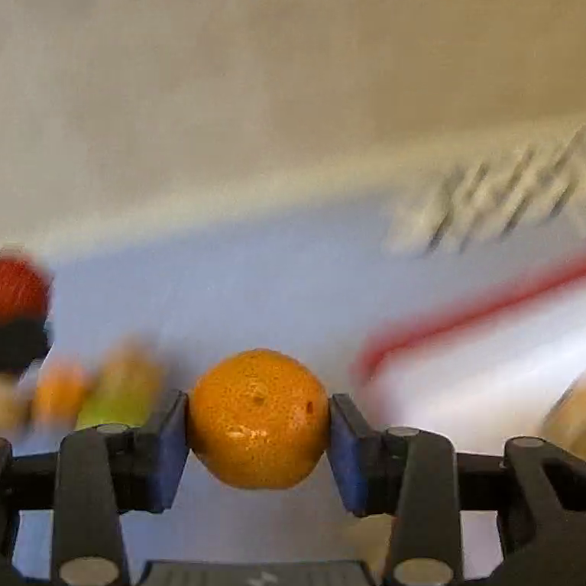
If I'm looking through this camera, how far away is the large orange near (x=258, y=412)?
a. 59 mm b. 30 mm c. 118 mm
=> c
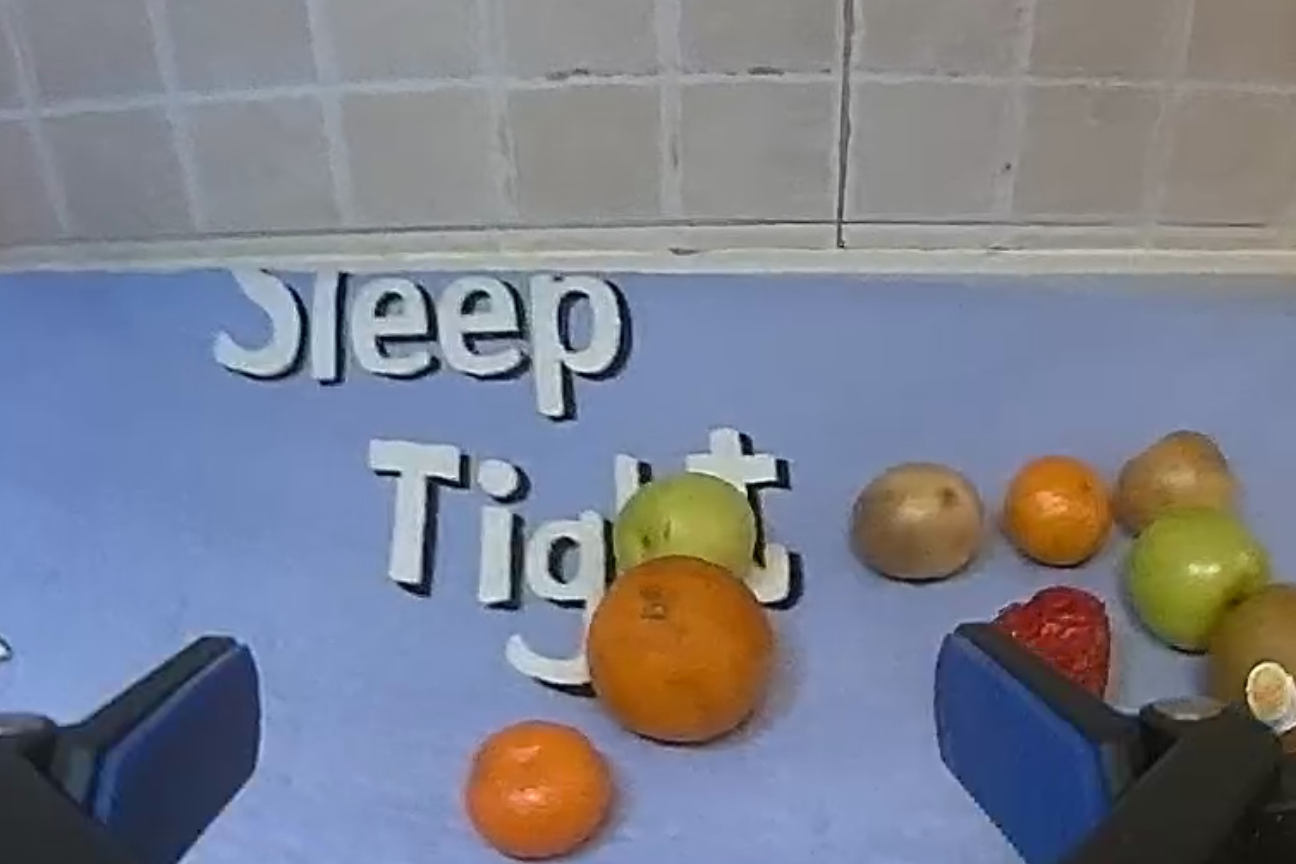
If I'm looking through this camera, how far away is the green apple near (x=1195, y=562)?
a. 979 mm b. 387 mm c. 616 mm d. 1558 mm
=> b
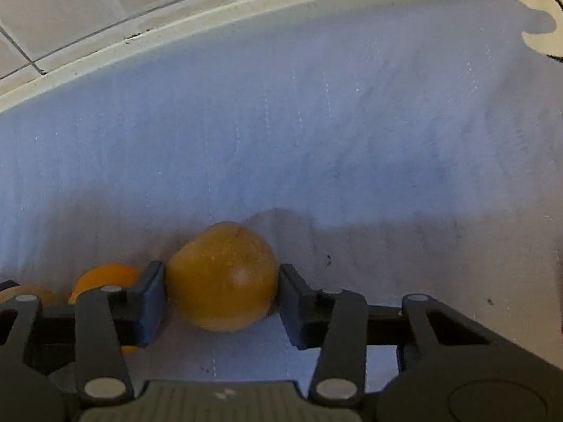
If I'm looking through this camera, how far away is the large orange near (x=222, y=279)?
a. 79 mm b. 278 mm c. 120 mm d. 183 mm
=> c
